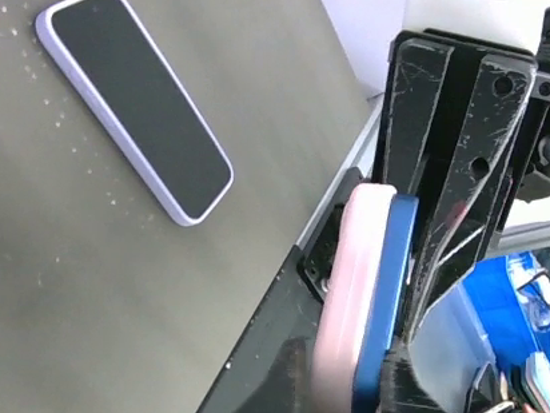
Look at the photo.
Is the phone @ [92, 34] at a distance of less than 10 centimetres from the tips of the gripper fingers? Return JSON.
Answer: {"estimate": false}
